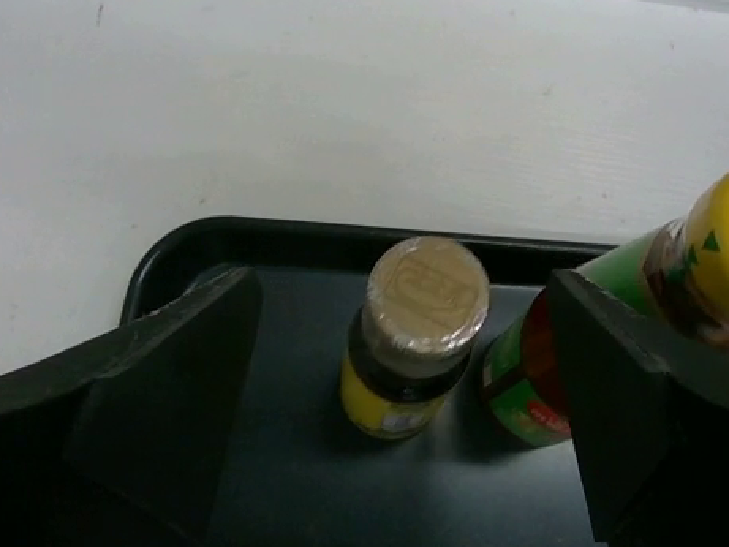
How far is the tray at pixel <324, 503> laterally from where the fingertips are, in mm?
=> Lining my fingers up with the tray at pixel <324, 503> takes a sideways move of 35mm to the left.
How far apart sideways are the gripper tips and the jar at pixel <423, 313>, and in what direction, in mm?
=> The left/right displacement of the jar at pixel <423, 313> relative to the tool tip is 5mm to the right.
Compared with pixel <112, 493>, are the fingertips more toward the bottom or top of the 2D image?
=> The fingertips are nearer the top of the 2D image than pixel <112, 493>.
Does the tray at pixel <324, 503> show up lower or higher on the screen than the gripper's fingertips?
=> The tray at pixel <324, 503> is lower in the photo.
